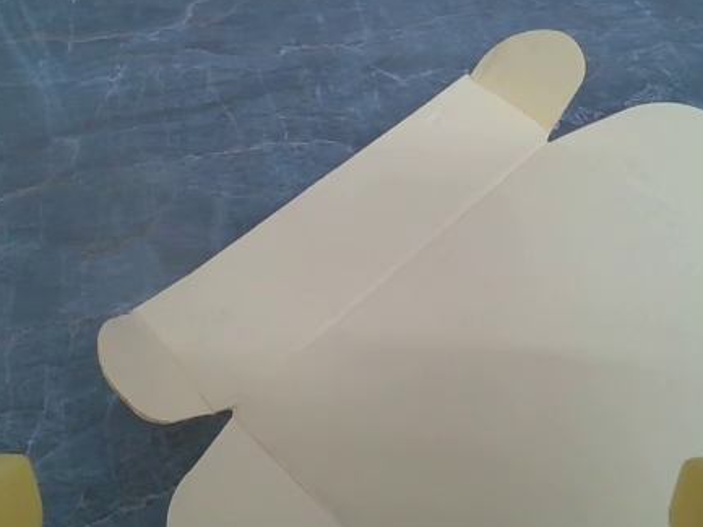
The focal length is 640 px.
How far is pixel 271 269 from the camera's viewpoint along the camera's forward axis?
19.6cm

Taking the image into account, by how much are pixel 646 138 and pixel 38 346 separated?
209 mm

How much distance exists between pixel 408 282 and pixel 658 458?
8.0cm

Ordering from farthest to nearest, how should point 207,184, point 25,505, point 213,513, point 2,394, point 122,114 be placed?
point 122,114 → point 207,184 → point 2,394 → point 213,513 → point 25,505

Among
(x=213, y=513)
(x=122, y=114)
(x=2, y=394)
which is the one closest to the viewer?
(x=213, y=513)

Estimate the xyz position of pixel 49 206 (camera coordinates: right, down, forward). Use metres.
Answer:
(-0.102, -0.019, 0.215)

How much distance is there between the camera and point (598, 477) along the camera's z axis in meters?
0.16

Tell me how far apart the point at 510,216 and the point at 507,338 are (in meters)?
0.04

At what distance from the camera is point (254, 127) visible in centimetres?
23.3

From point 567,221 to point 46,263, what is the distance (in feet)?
0.54

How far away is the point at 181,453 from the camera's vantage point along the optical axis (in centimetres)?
16.3

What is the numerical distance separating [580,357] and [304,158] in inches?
4.39

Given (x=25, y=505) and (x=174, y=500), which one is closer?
(x=25, y=505)

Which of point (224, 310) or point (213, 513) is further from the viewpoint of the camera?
point (224, 310)

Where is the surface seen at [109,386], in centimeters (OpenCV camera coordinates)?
(-6.6, 3.4, 17.5)

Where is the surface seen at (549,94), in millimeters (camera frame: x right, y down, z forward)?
(68, -58, 218)

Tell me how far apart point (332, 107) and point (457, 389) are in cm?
11.9

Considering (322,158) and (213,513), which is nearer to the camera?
(213,513)

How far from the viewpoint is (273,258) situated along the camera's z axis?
19.8 centimetres

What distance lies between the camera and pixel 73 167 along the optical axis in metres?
0.23

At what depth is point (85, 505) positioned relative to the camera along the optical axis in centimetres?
15.7

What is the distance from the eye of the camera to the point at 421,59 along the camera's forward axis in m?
0.25

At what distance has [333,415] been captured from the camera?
168 mm
